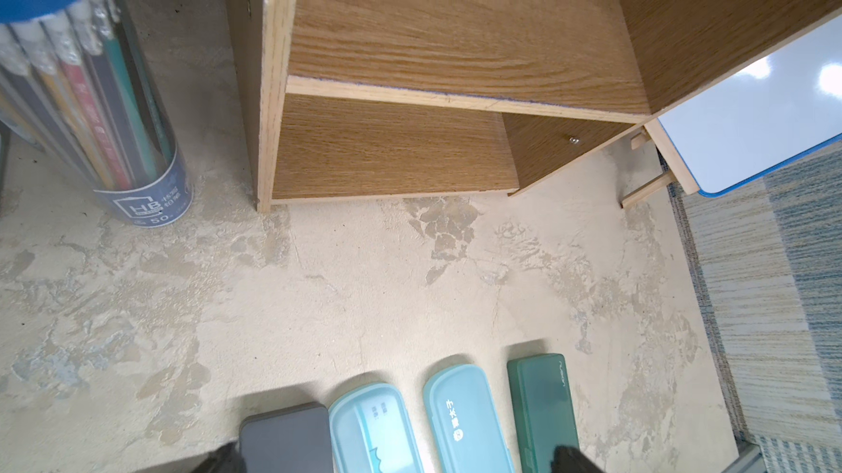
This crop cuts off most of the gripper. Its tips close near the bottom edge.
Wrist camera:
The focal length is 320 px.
Q: What translation, sideways and vertical only, points the jaws at the light blue case at (478,464) in mm?
A: 78 mm to the right; 218 mm down
Q: Relative to the gripper, how far over to the left or right is the green case at (538,382) in mm?
A: 156 mm to the right
Q: How far does the hand need to go straight ahead to be even with the light blue case at (478,464) in mm?
A: 151 mm
Q: How far forward along the tool axis does the green case at (538,382) sit relative to the gripper's fingertips in mm?
A: 215 mm
